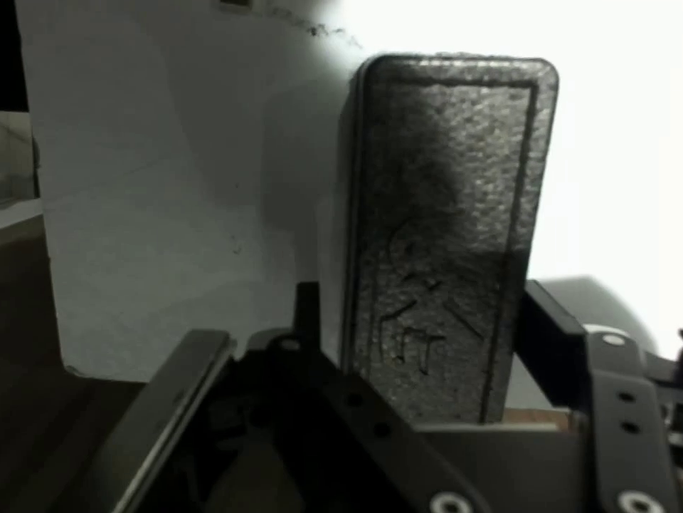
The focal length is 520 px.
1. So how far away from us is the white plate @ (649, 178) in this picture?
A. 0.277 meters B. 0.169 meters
B. 0.169 meters
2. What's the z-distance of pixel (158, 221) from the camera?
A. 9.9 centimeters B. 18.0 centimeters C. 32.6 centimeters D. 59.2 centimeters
B. 18.0 centimeters
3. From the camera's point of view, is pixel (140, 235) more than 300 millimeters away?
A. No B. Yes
A. No
